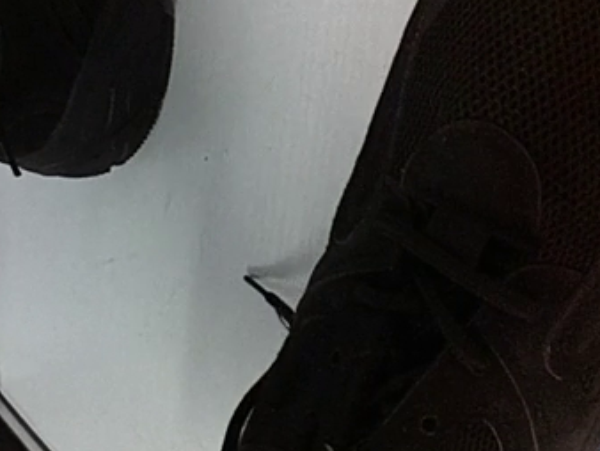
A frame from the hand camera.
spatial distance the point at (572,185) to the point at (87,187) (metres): 0.28
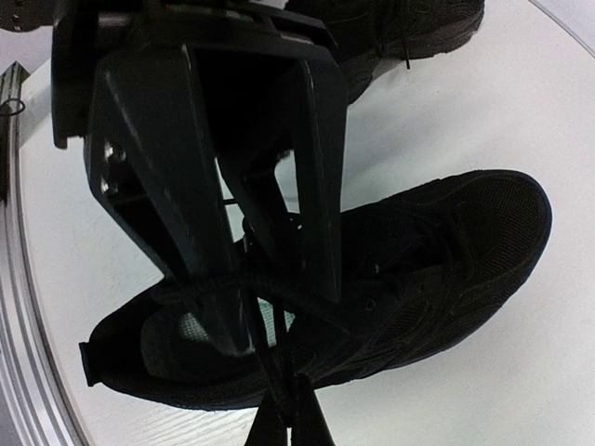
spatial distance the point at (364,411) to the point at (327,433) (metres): 0.15
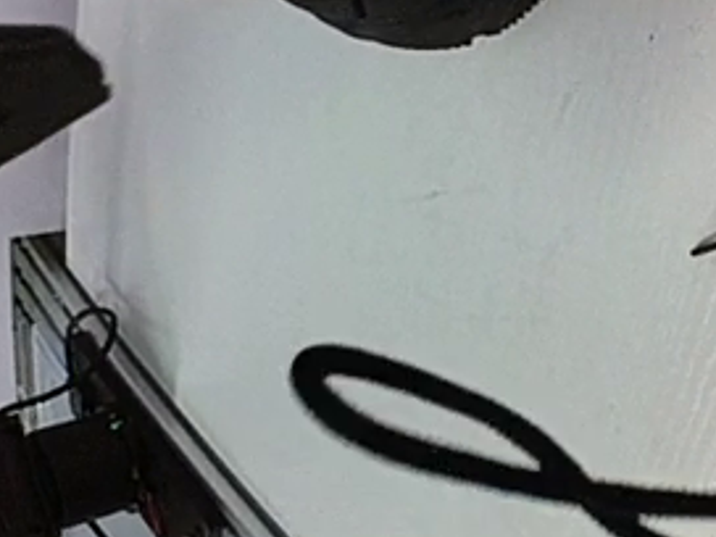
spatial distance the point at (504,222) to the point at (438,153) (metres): 0.04
